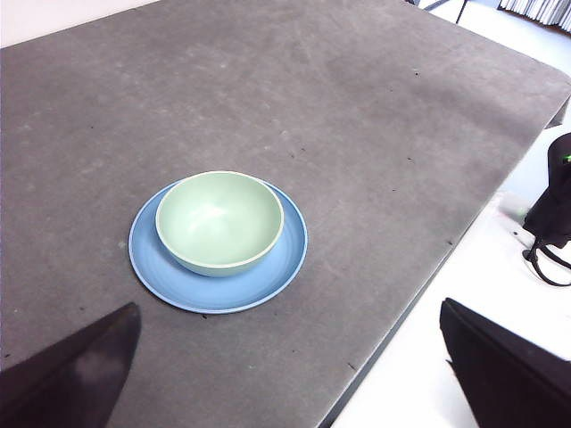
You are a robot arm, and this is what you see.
Input: Which is the more faraway one, the surface at x=458, y=130 or the surface at x=83, y=144?
1) the surface at x=458, y=130
2) the surface at x=83, y=144
Output: 1
Input: Okay, the surface at x=412, y=95 versus the surface at x=556, y=229: which one's closer to the camera?
1) the surface at x=412, y=95
2) the surface at x=556, y=229
Output: 2
Input: Find the distance between the surface at x=554, y=175 and the camera.
1) 20 in
2) 40 in
Output: 1
Input: How distant is the surface at x=83, y=144 from the surface at x=412, y=95?
1) 22 in
2) 37 in
Output: 1
Input: distance the surface at x=556, y=229 and the surface at x=97, y=31
1) 62 in
2) 33 in
Output: 2
